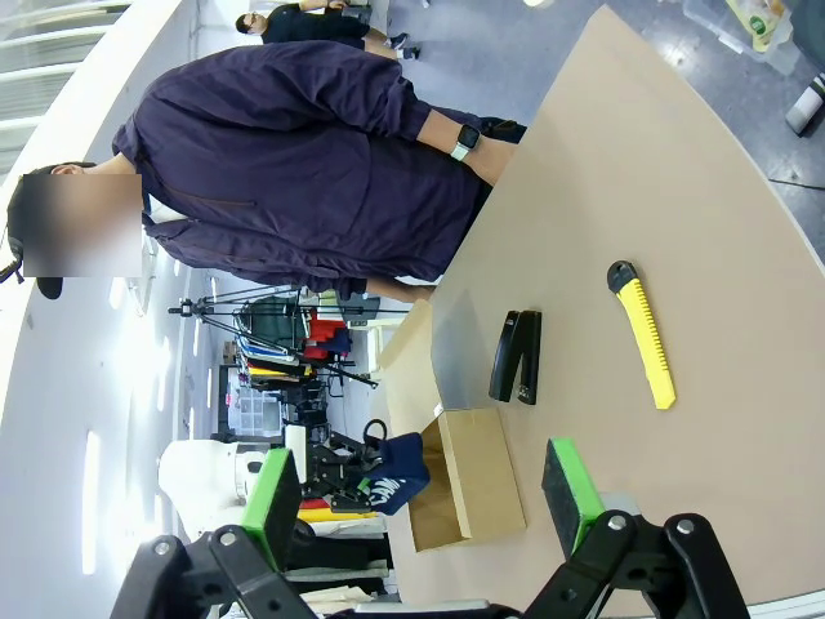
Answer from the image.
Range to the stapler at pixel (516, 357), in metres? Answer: 0.558
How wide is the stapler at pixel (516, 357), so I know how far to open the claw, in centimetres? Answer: 5.6
